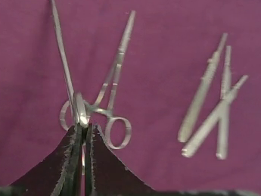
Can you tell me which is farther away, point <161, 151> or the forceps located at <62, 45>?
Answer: point <161, 151>
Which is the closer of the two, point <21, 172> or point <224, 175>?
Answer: point <21, 172>
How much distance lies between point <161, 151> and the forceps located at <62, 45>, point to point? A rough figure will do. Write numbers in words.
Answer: thirteen centimetres
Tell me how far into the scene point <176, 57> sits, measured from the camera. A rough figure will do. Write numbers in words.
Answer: thirty centimetres
